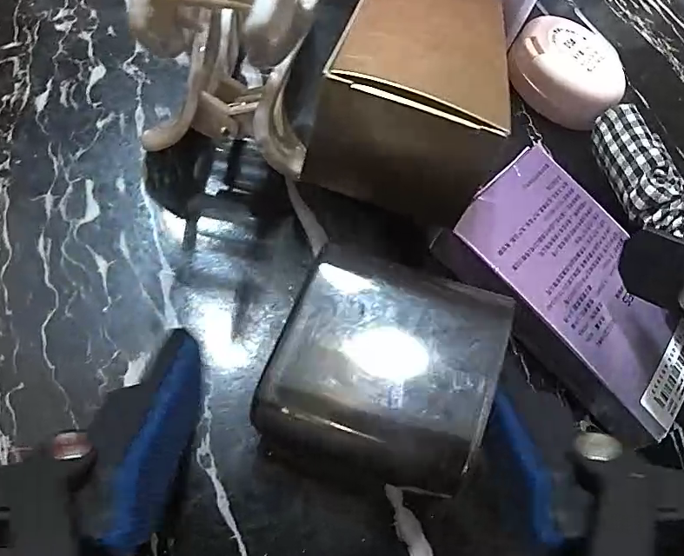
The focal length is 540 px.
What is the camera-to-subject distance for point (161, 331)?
12.9 cm

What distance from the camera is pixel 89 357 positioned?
122mm

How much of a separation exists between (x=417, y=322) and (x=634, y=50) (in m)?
0.232

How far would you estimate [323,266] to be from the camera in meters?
0.109

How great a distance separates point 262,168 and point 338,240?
32 millimetres

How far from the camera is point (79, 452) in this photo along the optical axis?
0.075 m

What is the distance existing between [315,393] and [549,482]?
4.4cm

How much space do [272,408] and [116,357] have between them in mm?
51

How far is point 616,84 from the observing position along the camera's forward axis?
7.14 inches

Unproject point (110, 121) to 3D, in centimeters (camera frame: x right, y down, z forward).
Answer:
(-7.3, -4.8, 15.2)

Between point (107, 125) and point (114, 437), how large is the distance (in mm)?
109

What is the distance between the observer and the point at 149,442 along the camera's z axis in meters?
0.082

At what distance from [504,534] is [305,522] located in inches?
2.03

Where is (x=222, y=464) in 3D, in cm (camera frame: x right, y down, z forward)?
(-2.8, 4.5, 11.9)

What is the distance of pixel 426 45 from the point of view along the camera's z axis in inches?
4.91

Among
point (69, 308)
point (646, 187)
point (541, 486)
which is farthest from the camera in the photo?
point (646, 187)

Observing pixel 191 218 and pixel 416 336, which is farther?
pixel 191 218

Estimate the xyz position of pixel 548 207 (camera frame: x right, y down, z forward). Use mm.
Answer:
(63, -20, 152)

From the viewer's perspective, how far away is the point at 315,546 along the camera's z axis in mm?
115

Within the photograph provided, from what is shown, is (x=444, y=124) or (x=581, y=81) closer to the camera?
(x=444, y=124)

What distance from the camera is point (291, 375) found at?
0.098m

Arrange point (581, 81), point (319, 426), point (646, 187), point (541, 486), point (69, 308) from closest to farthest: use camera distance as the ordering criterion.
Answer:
point (541, 486) < point (319, 426) < point (69, 308) < point (646, 187) < point (581, 81)
